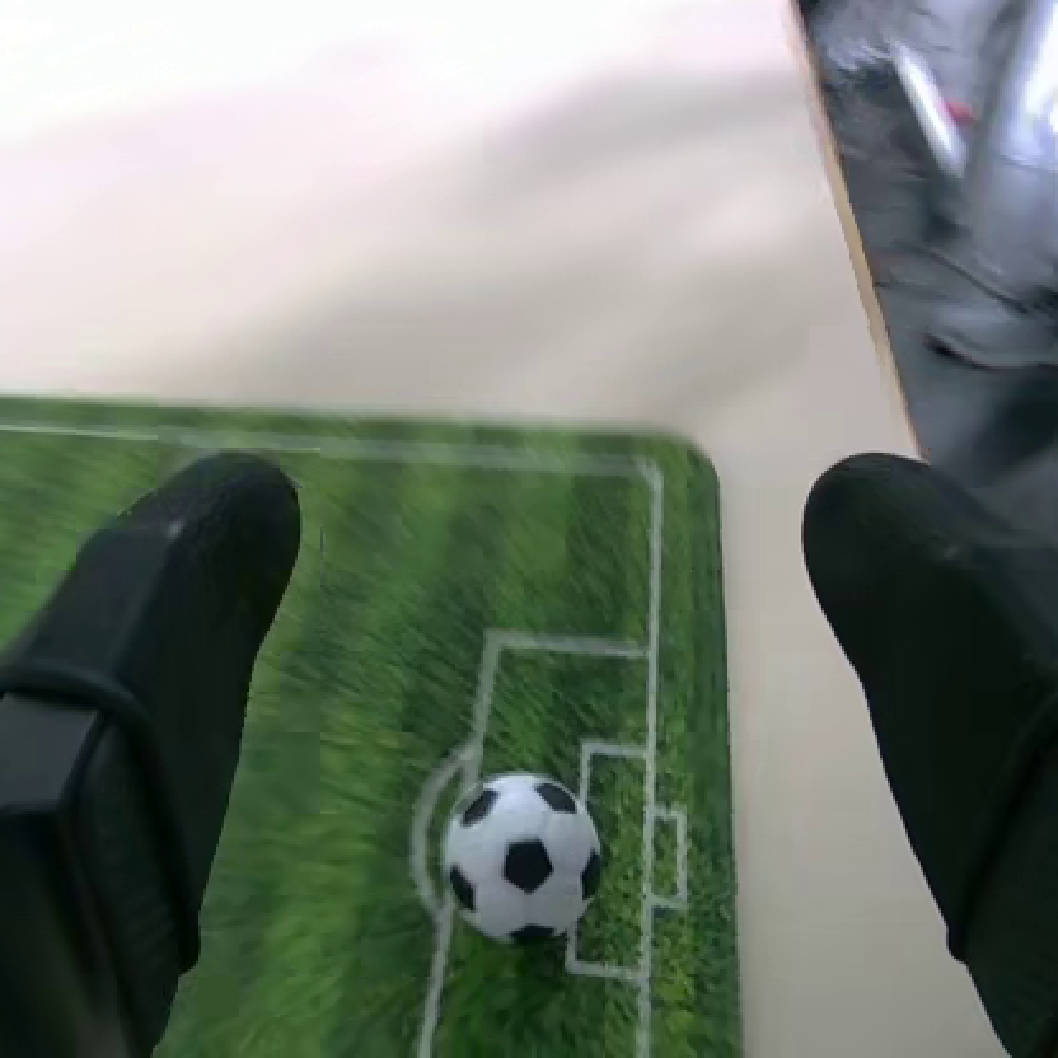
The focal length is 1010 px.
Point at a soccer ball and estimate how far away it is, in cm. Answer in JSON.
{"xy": [520, 840], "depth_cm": 14.1}
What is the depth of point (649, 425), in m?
0.235
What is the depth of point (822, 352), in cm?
25.2
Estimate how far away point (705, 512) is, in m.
0.212
